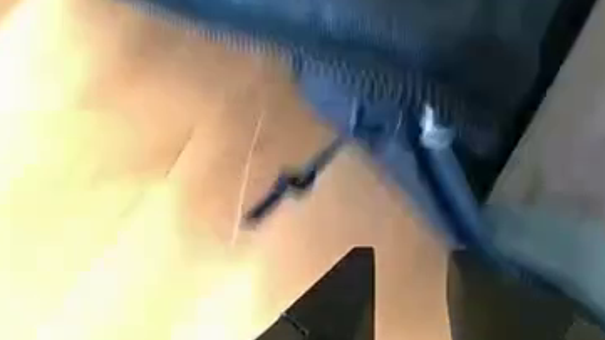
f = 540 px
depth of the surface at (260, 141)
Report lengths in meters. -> 0.202 m
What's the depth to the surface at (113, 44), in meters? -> 0.210 m
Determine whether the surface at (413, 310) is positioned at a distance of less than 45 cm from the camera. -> Yes
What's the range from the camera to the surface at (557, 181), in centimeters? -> 17.5 cm
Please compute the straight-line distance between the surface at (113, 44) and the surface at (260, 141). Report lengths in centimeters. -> 6.6 cm
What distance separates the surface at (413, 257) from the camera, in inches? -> 7.6 in
